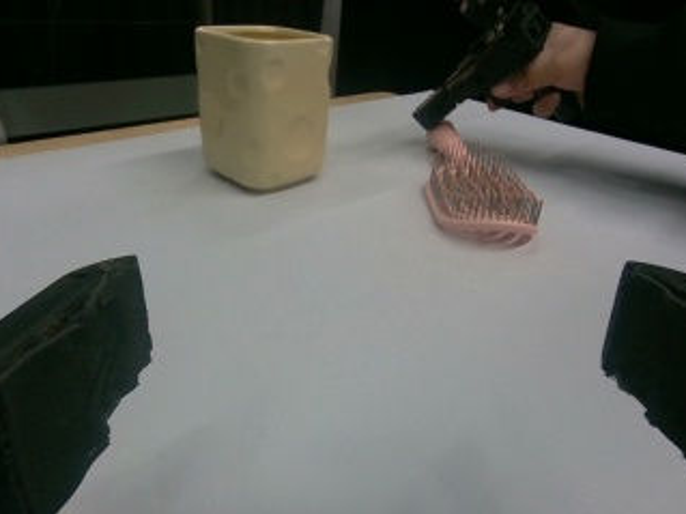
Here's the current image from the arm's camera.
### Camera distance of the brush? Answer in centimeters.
Approximately 34.5 cm

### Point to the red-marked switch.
No red-marked switch in this image

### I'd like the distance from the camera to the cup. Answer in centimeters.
Approximately 32.3 cm

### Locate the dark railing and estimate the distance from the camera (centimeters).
Can't see any dark railing

